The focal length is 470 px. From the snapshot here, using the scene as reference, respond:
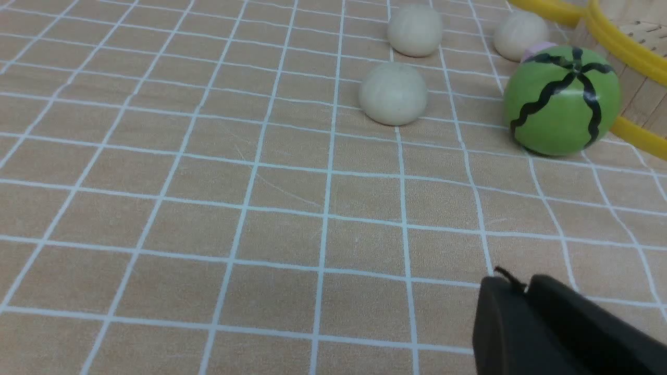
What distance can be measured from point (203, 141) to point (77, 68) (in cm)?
12.8

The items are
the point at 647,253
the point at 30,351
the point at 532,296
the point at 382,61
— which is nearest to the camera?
the point at 532,296

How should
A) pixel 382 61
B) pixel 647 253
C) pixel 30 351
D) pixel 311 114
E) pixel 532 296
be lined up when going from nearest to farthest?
pixel 532 296, pixel 30 351, pixel 647 253, pixel 311 114, pixel 382 61

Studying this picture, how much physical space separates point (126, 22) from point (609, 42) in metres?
0.400

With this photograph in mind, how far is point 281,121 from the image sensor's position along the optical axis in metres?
0.339

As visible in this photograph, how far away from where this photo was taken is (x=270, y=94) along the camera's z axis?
0.361 metres

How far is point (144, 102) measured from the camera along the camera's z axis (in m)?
0.334

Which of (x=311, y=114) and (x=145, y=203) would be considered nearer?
(x=145, y=203)

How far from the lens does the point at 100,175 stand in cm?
28.0

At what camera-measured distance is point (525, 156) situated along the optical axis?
345 millimetres

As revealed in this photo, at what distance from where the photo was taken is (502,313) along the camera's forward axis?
0.321 feet

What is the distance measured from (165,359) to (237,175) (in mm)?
121

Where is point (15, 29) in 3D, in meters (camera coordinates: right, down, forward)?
(-0.260, -0.133, 0.382)

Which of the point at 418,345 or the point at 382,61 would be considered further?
the point at 382,61

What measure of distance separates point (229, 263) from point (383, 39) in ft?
0.951

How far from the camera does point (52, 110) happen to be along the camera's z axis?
1.034 ft

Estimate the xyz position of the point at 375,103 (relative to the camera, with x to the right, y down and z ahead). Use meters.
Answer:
(0.028, -0.065, 0.339)

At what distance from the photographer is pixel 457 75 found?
418 millimetres

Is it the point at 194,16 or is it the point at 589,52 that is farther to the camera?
the point at 194,16

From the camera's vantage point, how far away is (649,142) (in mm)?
367

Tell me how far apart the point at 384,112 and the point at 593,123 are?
0.137 metres

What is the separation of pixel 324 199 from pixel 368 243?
0.041 metres

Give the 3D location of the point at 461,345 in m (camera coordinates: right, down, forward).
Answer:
(0.062, 0.075, 0.232)
